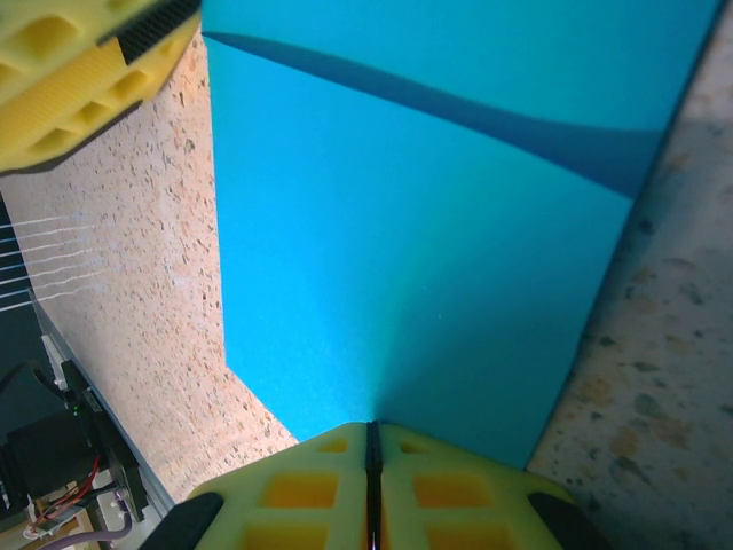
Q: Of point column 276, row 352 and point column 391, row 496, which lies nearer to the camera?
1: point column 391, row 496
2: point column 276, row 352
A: 1
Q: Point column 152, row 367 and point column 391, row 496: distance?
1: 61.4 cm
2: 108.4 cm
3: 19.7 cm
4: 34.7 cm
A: 3
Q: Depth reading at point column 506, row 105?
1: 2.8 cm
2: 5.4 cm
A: 2
